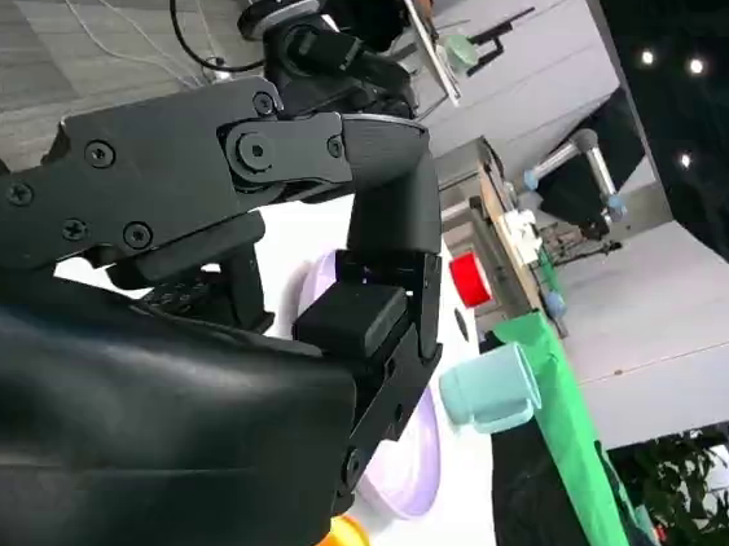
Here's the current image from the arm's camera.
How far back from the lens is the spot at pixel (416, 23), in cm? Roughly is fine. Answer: ~216cm.
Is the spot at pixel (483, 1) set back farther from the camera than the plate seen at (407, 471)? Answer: Yes.
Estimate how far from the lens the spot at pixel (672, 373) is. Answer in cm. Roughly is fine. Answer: ~248cm.
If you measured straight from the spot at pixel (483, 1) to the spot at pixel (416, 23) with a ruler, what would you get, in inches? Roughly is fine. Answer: ~37in.
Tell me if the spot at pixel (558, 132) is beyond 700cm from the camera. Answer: No.
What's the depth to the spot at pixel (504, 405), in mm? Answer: ~549mm.
